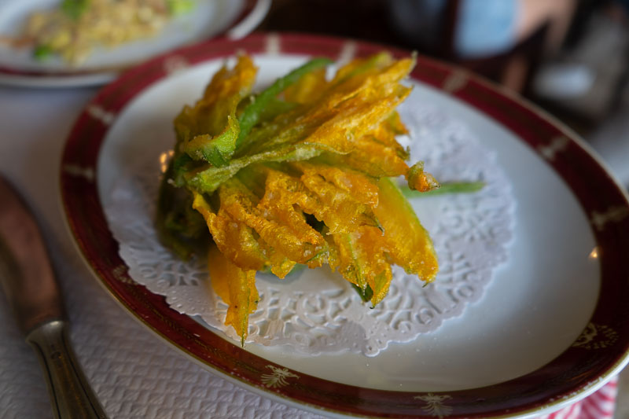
Input: Measure the white lace doily at x=325, y=292 for me, longest side. In centimeters, please.
Output: 15.8 cm
Input: To grasp the fried squash blossom at x=296, y=180, what opening width is needed in centimeters?
Output: 10.2 cm
Input: What's the z-distance of the white lace doily at x=325, y=292 from the camera in centimeters?
Output: 32.8 cm
Input: Estimate how far from the lens the knife handle is. In centimeters, please.
Output: 29.4 cm
